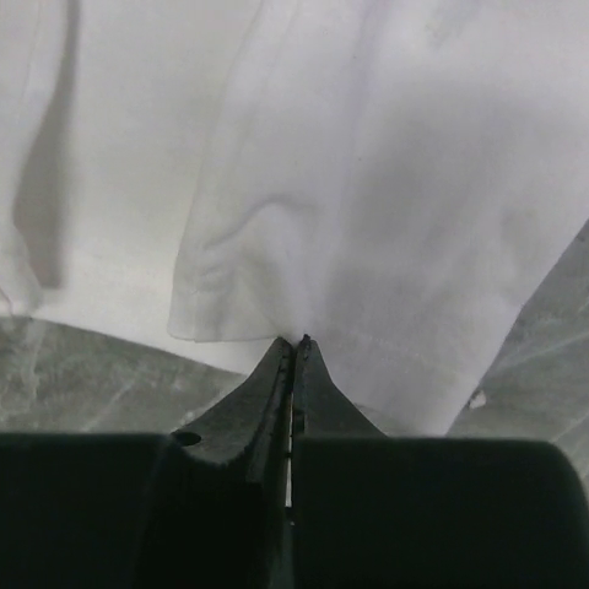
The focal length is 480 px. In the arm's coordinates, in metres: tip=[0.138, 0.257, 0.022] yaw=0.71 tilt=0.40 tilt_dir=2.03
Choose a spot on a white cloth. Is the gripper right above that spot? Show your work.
White cloth: pixel (389, 165)
Going straight down, the gripper lands at: (293, 329)
Offset right in the image ≈ 0.028 m
Offset up in the image ≈ 0.054 m
Image right, in the arm's axes = (cos(yaw), sin(yaw)) = (cos(0.71), sin(0.71)) = (0.758, 0.652)
Image up, in the arm's axes = (-sin(yaw), cos(yaw)) = (-0.652, 0.758)
Move = offset right × image right + offset up × image up = 0.028 × (0.758, 0.652) + 0.054 × (-0.652, 0.758) = (-0.014, 0.059) m
New position = tip + move = (0.138, 0.257) + (-0.014, 0.059) = (0.124, 0.316) m
Distance to move = √((-0.014)² + 0.059²) = 0.061 m
Lined up (within 0.02 m)? 0.061 ≥ 0.02, so no
